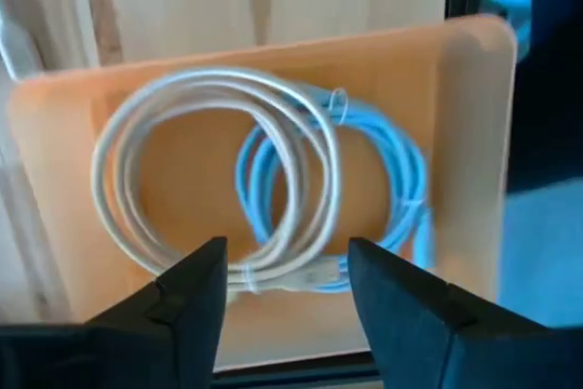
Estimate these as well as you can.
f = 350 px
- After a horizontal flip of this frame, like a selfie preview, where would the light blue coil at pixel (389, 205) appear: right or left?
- Left.
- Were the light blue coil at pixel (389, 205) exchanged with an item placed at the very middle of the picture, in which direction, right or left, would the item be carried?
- Right.
